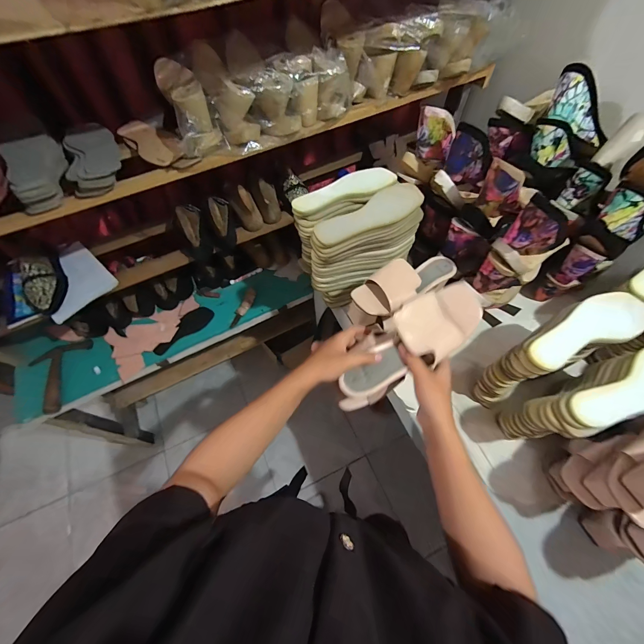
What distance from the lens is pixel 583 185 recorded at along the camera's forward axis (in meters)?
0.60

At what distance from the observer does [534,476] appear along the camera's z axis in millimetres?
548

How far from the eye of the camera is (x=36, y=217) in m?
0.54

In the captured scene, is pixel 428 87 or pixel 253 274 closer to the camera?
pixel 428 87

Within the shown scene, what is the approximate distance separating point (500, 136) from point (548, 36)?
267 mm

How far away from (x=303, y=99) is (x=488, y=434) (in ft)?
2.56

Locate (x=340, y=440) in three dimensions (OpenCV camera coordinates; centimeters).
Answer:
(9.7, 61.9, 153.9)

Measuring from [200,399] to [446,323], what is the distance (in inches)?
51.78

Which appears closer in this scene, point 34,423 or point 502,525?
point 502,525

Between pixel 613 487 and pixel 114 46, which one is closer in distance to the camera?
pixel 613 487

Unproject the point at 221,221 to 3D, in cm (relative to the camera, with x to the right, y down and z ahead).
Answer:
(-26.1, -26.2, 76.6)

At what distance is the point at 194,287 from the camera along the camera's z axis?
970 millimetres

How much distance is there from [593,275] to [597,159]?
0.32 metres

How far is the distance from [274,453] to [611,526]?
3.762ft

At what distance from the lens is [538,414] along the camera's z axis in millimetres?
483

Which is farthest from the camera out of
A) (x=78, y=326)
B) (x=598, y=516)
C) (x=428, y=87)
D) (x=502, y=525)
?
(x=78, y=326)

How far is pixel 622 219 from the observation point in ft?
1.85

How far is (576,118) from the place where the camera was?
1.974ft

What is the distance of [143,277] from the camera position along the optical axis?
2.565ft

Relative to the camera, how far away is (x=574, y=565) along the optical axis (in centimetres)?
48.8

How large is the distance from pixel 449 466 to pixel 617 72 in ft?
5.13

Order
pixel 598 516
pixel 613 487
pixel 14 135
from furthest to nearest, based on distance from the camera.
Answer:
pixel 14 135 → pixel 598 516 → pixel 613 487

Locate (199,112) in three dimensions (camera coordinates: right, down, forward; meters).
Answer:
(-0.228, -0.389, 0.547)
